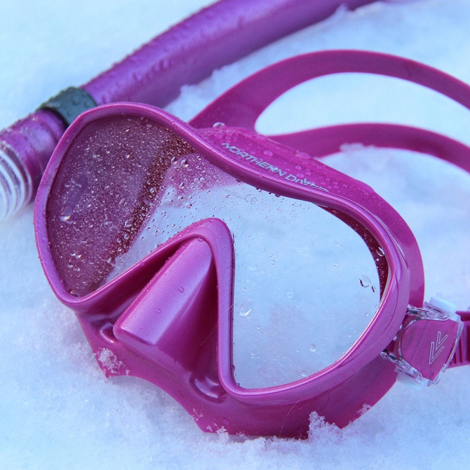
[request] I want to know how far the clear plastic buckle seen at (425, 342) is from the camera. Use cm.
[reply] 33.6 cm
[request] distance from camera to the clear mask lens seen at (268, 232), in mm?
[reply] 354 mm
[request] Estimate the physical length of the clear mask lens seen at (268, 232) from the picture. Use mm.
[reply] 145 mm
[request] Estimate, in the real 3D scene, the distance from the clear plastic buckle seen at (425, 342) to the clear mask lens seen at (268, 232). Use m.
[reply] 0.078 m
